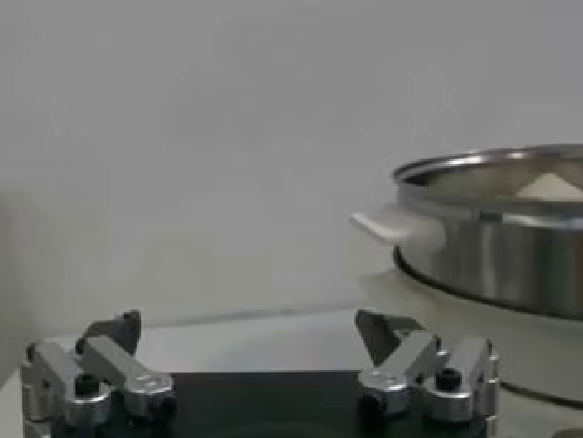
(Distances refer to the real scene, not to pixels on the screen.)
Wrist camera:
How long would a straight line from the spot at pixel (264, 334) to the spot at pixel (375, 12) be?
approx. 17.3 inches
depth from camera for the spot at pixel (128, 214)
approx. 28.5 inches
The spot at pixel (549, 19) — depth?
approx. 29.1 inches
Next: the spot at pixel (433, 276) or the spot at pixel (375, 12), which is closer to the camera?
the spot at pixel (433, 276)
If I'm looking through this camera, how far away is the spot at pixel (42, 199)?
approx. 27.7 inches
